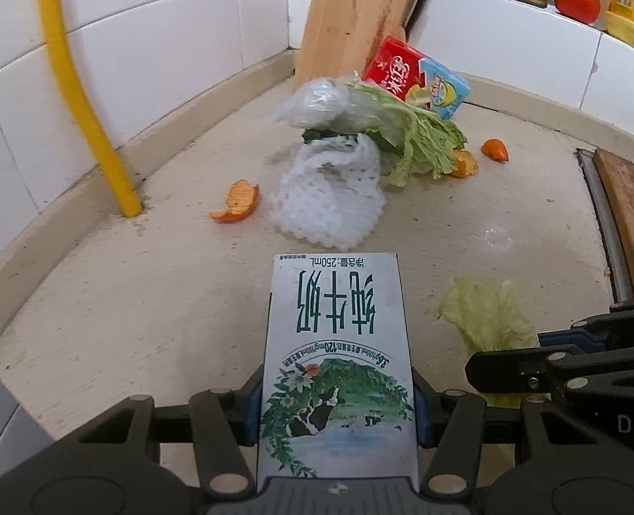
(1) Could you figure out which of point (343, 331) and point (83, 70) is farther away?
Solution: Probably point (83, 70).
(2) Estimate the distance between the camera and point (172, 246). Roughly is fine.
Solution: About 27cm from the camera.
(3) please estimate depth for point (478, 325)
Roughly is fine.
Solution: Close to 15cm.
